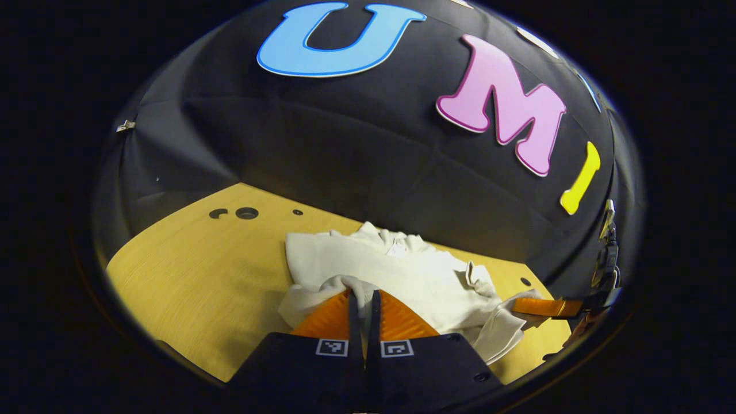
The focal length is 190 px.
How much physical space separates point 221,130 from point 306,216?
374 millimetres

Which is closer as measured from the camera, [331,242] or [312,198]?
[331,242]

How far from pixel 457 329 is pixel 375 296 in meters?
0.22

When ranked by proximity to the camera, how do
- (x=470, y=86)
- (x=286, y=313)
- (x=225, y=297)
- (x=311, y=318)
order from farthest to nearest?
(x=470, y=86) → (x=225, y=297) → (x=286, y=313) → (x=311, y=318)

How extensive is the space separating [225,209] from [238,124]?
241mm

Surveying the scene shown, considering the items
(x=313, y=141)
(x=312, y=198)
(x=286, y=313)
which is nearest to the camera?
(x=286, y=313)

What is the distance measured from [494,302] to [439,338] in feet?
1.06

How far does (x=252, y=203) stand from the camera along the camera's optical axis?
1.325ft

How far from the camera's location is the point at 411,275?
28.9 centimetres

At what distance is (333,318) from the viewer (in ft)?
0.29

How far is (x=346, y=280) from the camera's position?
136 millimetres

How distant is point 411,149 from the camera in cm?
33.4

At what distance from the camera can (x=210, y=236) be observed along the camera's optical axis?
24.8cm

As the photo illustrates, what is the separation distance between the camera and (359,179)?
0.40 metres

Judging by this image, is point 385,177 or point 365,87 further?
point 385,177

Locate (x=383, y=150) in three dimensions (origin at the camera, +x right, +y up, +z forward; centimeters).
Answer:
(3.3, 13.6, 34.5)

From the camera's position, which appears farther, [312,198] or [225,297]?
[312,198]

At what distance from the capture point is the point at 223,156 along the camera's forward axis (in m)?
0.39

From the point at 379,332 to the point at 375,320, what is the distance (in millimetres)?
12

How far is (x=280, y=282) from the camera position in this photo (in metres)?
0.23

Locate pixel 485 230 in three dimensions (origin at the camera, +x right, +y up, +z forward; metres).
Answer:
(0.330, -0.060, 0.439)

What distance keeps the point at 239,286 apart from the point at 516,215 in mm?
632

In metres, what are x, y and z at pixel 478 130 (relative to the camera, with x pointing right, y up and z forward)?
(0.217, 0.178, 0.279)
